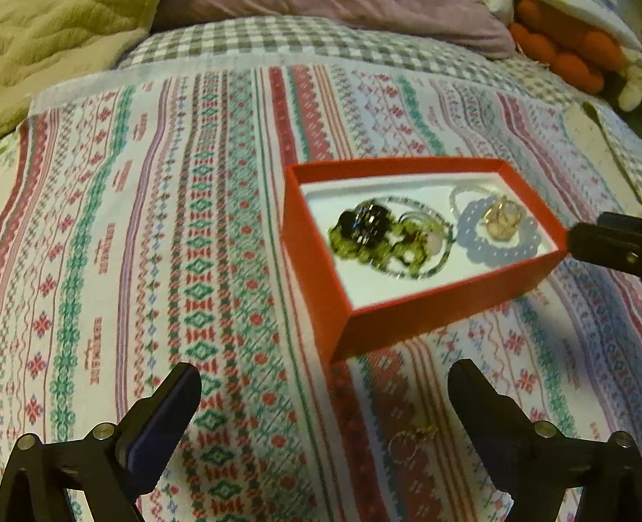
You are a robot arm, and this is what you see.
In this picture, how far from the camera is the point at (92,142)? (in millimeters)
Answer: 271 millimeters.
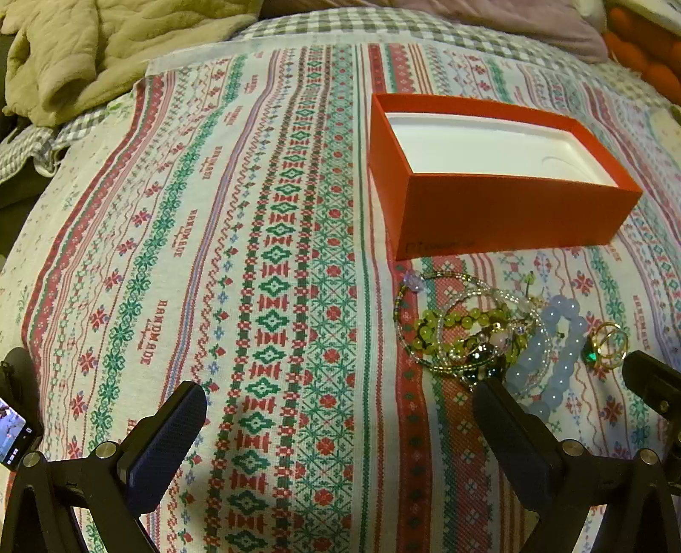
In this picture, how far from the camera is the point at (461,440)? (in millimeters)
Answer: 133 millimeters.
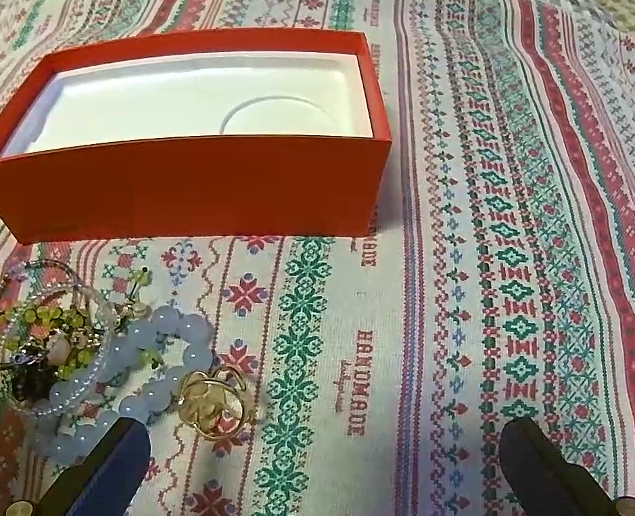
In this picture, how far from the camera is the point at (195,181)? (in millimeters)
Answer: 170 millimeters.
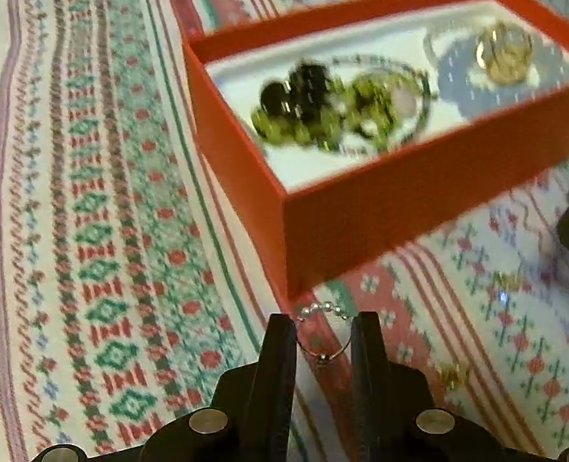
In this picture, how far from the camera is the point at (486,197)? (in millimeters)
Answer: 197 millimeters.
